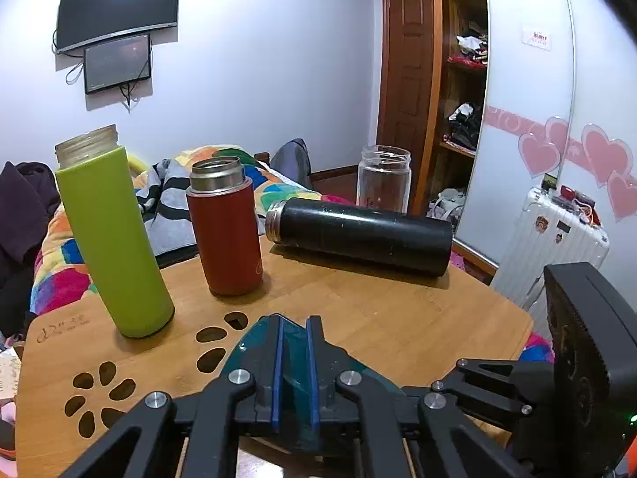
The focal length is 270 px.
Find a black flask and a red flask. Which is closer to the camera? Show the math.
Black flask: at (358, 236), depth ≈ 27.5 cm
Red flask: at (225, 236), depth ≈ 22.6 cm
Depths: 22.6 < 27.5
Closer: red flask
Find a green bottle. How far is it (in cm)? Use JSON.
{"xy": [113, 244], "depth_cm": 16.9}
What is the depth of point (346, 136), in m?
2.218
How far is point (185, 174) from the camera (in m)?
0.565
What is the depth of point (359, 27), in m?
1.664
